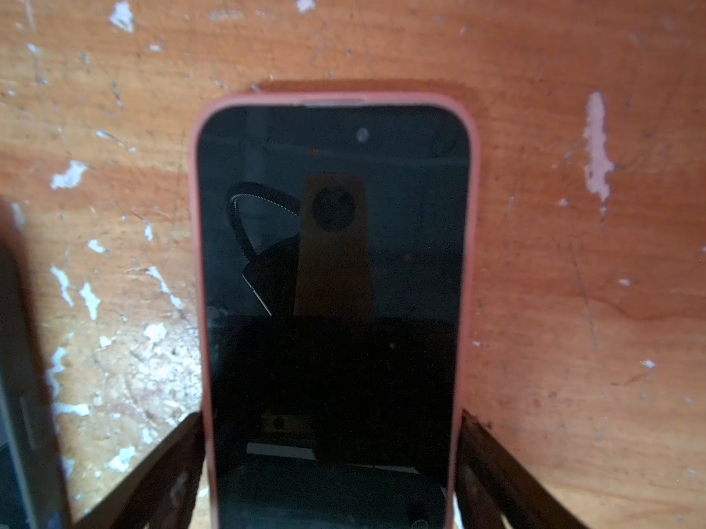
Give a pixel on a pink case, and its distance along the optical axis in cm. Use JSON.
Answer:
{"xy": [471, 229], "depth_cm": 8.5}

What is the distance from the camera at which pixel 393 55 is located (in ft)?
0.271

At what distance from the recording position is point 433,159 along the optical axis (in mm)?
80

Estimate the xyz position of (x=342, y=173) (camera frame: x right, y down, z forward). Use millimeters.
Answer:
(-3, -23, 79)

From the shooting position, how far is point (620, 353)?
0.103 meters

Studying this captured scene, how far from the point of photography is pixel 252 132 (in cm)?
7.6

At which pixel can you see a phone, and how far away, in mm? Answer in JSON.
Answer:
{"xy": [330, 274], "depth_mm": 83}

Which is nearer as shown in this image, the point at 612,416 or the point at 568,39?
the point at 568,39

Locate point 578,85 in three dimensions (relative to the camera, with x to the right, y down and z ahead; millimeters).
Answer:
(63, -47, 88)

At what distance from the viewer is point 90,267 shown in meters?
0.085

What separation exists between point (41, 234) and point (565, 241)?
6.25 inches

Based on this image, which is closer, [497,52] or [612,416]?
[497,52]

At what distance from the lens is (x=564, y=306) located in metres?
0.099

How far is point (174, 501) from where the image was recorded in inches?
3.00

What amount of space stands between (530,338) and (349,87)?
91 mm

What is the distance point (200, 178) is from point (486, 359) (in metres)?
0.100

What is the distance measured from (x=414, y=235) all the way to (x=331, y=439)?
0.061 m

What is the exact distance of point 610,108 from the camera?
9.0 centimetres
